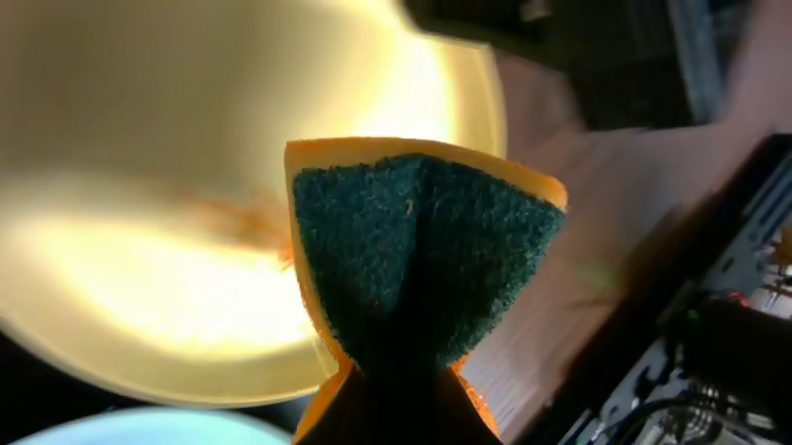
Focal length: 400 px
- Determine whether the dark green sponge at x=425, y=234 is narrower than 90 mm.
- yes
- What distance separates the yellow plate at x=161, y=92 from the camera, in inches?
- That's 5.4 in.
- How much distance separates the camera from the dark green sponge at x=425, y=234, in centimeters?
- It's 7.3 cm away.
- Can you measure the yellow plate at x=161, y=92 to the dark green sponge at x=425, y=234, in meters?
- approx 0.118 m
